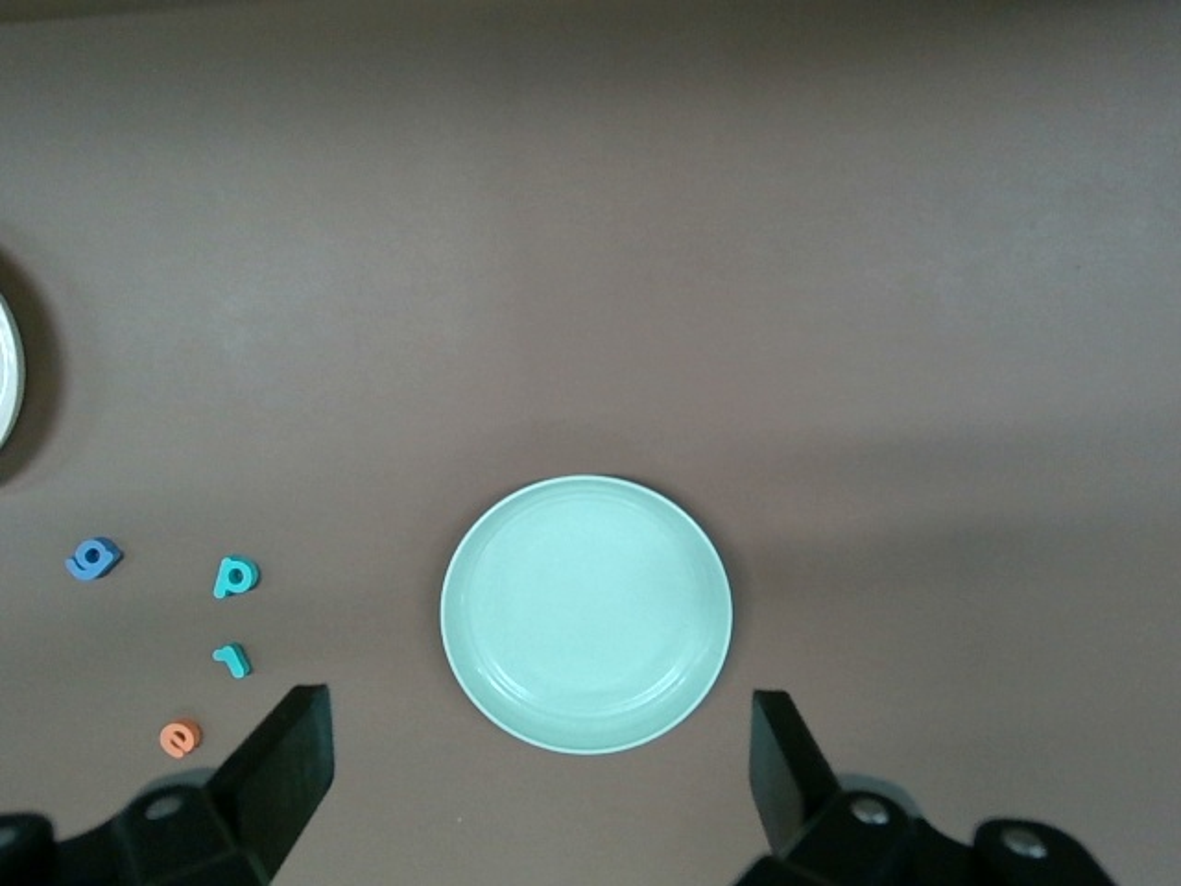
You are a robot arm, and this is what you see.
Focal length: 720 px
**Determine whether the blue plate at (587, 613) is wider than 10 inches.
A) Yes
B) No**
B

